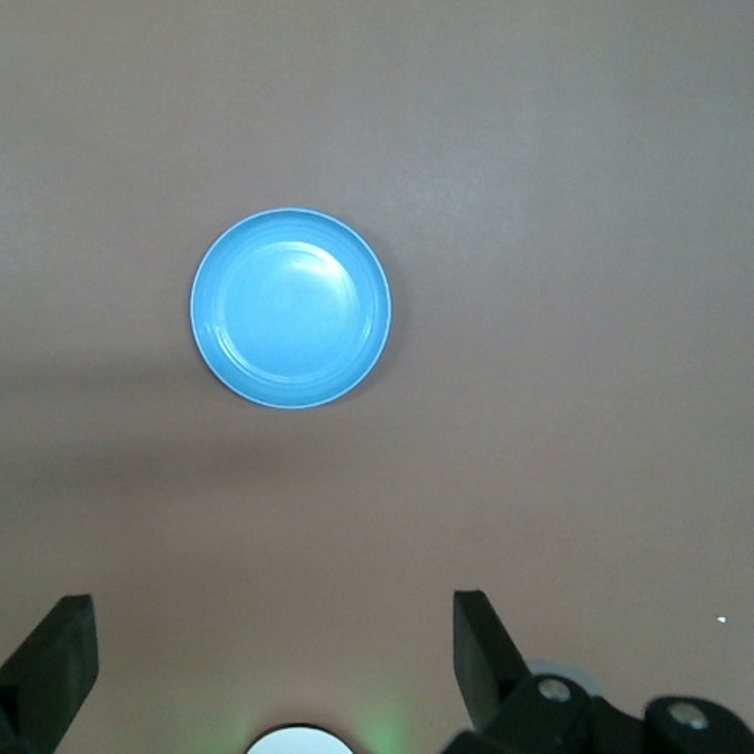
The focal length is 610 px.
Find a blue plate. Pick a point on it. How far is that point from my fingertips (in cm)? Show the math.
Where the fingertips would meet: pixel (275, 600), depth ~ 16.4 cm
Blue plate: pixel (289, 297), depth ~ 61.4 cm
Ahead = object depth - fingertip depth = 61.4 - 16.4 = 45.0 cm
Right of the fingertips ~ -1.6 cm
Down from the fingertips ~ -14.2 cm
Distance = sqrt(ahead**2 + right**2 + down**2) = sqrt(45.0**2 + (-1.6)**2 + (-14.2)**2) = 47.2 cm
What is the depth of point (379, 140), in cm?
58.7
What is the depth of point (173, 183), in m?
0.60
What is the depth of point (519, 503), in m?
0.65
